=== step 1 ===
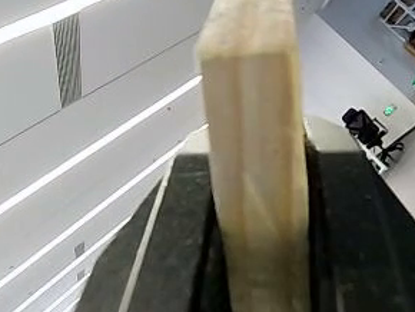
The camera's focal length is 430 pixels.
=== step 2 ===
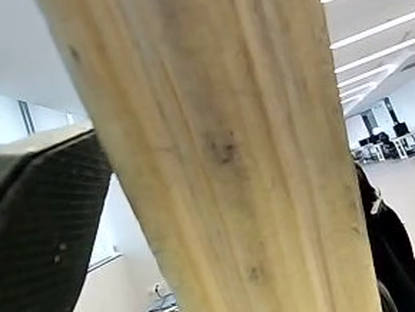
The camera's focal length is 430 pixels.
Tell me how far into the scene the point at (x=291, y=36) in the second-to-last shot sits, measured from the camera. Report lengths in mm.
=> 60 millimeters.
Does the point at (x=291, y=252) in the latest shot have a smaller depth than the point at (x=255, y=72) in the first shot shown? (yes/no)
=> No.
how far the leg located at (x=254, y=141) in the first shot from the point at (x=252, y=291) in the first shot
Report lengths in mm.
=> 27 millimeters.
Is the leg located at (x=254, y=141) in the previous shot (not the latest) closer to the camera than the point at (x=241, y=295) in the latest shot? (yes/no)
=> Yes.
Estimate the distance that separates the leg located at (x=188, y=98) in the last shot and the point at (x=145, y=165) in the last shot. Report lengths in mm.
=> 14 millimeters.
